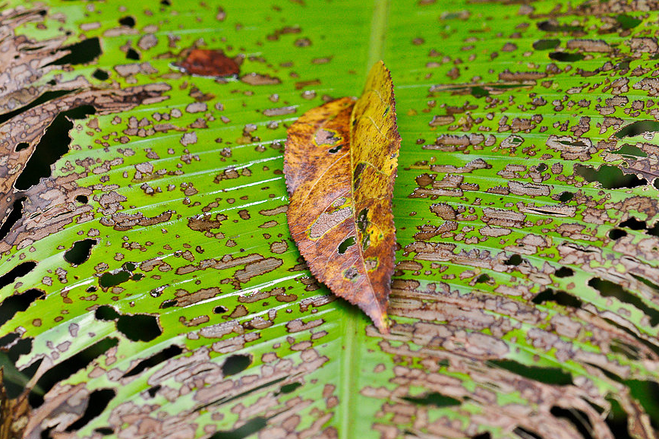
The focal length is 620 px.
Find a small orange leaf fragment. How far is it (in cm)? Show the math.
Pixel: (347, 192)
Endpoints: (370, 71), (379, 330)
Size in the image = √((379 − 370)² + (330 − 71)²) = 259 px
True size ≈ 7.0 cm
Depth = focal length × true size / size in the image = 620 × 7.0 / 259 = 16.8 cm
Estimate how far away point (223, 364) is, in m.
0.153
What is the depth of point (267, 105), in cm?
20.7
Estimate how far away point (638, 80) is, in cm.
19.0
